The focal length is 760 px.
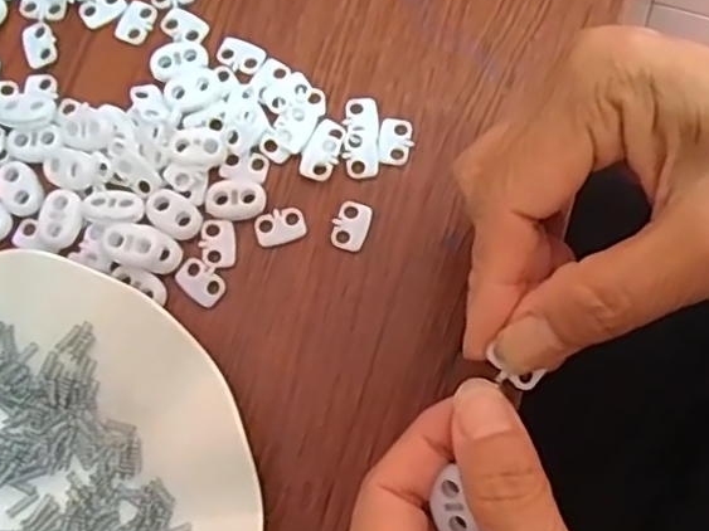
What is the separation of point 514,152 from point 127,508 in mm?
174

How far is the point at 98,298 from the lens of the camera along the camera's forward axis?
0.865 ft

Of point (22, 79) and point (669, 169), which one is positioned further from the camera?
point (22, 79)

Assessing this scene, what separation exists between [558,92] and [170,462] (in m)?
0.17

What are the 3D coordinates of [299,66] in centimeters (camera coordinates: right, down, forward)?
(-2.2, -8.0, 30.6)

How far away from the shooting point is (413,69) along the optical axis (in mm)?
306

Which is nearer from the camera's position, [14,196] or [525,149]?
[525,149]

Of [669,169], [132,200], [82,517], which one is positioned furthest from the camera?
[132,200]

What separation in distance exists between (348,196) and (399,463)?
0.380ft

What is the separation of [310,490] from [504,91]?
0.17 meters

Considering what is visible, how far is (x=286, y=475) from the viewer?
10.50 inches

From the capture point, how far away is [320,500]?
0.27 metres

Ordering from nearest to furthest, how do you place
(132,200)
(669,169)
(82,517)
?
(669,169), (82,517), (132,200)

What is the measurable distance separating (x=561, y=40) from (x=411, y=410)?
0.16 metres

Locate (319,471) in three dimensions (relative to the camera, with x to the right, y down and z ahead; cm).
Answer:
(-1.2, 7.3, 26.7)

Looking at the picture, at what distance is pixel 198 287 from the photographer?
0.28m

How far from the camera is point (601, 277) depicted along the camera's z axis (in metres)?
0.19

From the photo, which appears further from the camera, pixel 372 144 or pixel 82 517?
pixel 372 144

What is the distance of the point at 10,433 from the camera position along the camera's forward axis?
10.34 inches

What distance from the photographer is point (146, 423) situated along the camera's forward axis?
0.26m

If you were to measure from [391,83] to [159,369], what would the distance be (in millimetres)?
143

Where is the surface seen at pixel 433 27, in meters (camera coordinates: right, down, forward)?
(0.032, -0.097, 0.311)

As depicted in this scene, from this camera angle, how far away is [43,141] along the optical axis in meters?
0.29
